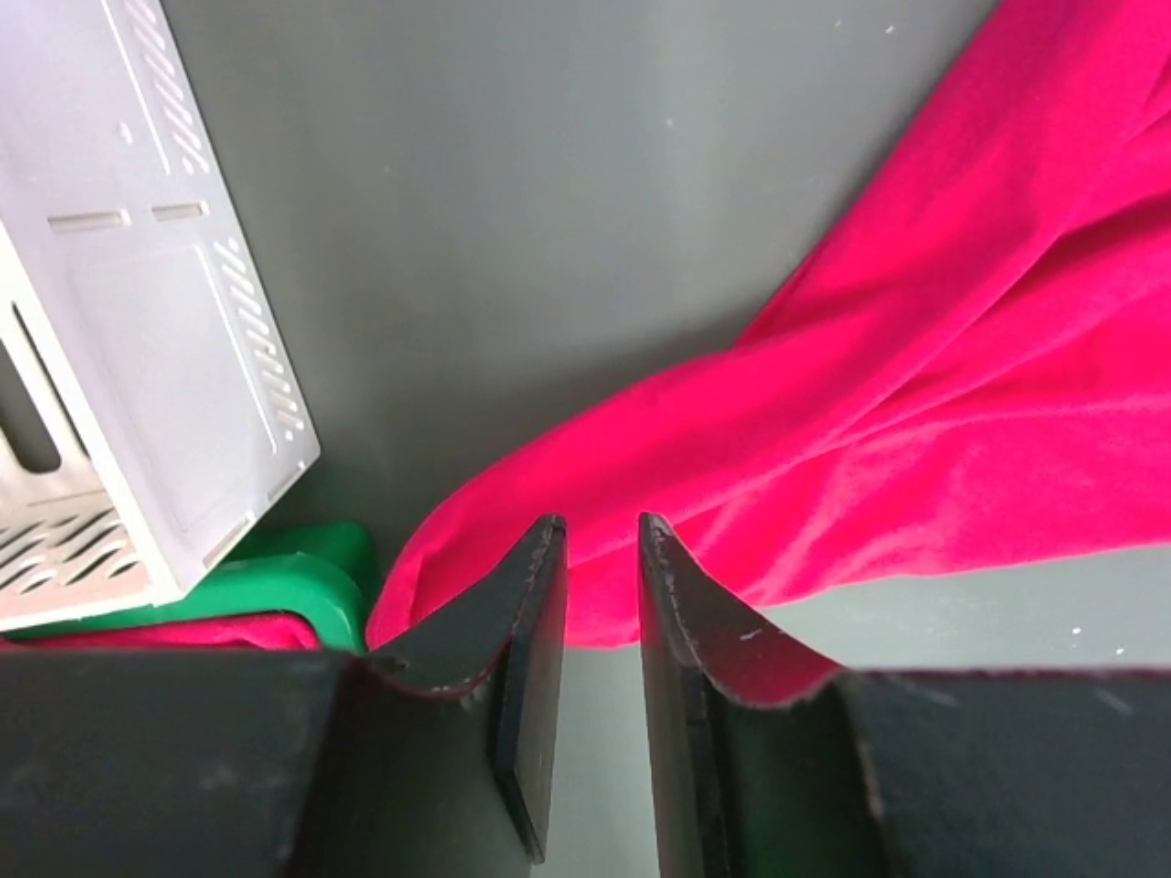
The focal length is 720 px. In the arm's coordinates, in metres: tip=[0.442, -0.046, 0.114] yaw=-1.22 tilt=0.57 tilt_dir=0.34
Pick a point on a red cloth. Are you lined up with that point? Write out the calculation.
Red cloth: at (945, 401)
Where the gripper would land: (600, 442)
Error right in the image ≈ 0.108 m
Error up in the image ≈ 0.006 m
Image right, in the arm's axes = (cos(yaw), sin(yaw)) = (cos(-1.22), sin(-1.22)) = (0.344, -0.939)
Image up, in the arm's axes = (-sin(yaw), cos(yaw)) = (0.939, 0.344)
Move = error right × image right + error up × image up = 0.108 × (0.344, -0.939) + 0.006 × (0.939, 0.344) = (0.043, -0.099) m
Target = tip + move = (0.442, -0.046) + (0.043, -0.099) = (0.485, -0.145) m
Distance to move = √(0.043² + (-0.099)²) = 0.108 m
Lined up (within 0.02 m)? 0.108 ≥ 0.02, so no
